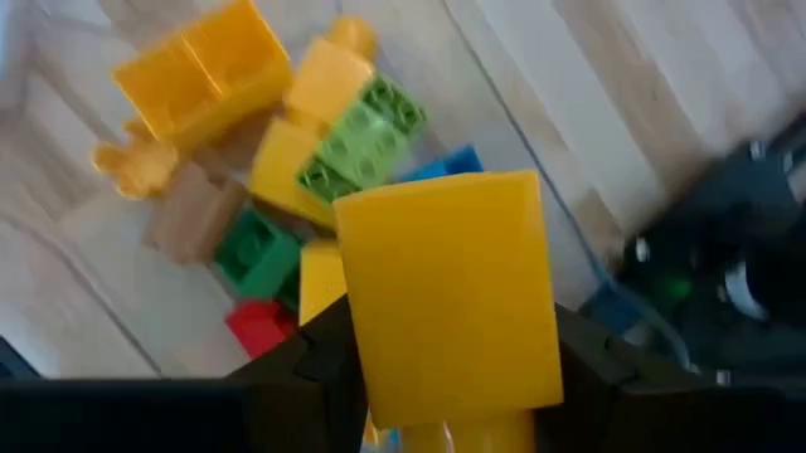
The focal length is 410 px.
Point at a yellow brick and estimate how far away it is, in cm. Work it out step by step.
Location: (447, 296)
Endpoints: (356, 331), (554, 305)
Span in pixels = sqrt((554 - 356)**2 + (331 - 305)**2) = 200 px
Real span ~ 3.3 cm
Depth = focal length * real span / span in pixels = 410 * 3.3 / 200 = 6.8 cm
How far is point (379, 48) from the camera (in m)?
0.240
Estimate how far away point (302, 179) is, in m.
0.184
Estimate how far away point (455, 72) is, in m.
0.250
